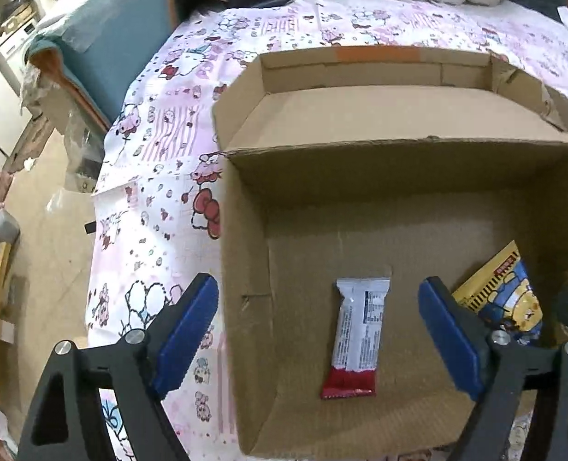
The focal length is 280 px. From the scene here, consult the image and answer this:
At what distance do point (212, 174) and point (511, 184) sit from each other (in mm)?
323

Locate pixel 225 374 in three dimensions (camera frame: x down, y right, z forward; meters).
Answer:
(0.131, -0.056, 0.231)

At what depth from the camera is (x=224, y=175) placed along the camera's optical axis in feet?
0.521

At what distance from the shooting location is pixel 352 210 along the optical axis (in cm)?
24.3

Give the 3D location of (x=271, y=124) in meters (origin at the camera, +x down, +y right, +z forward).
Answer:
(-0.073, -0.010, 0.189)

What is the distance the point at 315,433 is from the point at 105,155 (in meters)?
0.459

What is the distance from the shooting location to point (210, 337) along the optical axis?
24.8 centimetres

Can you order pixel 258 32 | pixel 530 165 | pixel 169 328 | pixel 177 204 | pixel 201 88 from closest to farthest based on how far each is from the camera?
pixel 169 328, pixel 530 165, pixel 177 204, pixel 201 88, pixel 258 32

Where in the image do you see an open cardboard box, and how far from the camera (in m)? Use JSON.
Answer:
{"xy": [245, 257], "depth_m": 0.182}

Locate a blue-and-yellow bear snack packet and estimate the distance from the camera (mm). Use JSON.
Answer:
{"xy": [507, 298], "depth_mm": 171}

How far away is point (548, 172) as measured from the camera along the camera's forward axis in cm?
17.0

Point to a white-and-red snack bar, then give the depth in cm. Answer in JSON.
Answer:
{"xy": [357, 340], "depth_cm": 20.9}

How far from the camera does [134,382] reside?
5.8 centimetres

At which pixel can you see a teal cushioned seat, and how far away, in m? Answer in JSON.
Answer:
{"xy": [108, 45], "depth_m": 0.328}

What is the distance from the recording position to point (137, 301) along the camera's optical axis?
27.2cm

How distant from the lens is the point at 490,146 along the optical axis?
0.143 m

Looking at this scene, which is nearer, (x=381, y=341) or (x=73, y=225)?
(x=381, y=341)

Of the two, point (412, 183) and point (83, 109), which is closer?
point (412, 183)

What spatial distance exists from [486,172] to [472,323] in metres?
0.170

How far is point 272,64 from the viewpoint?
274mm

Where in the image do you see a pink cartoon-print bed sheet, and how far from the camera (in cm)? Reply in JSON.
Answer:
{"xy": [153, 192], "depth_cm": 32.4}

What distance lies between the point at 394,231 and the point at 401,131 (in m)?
0.105
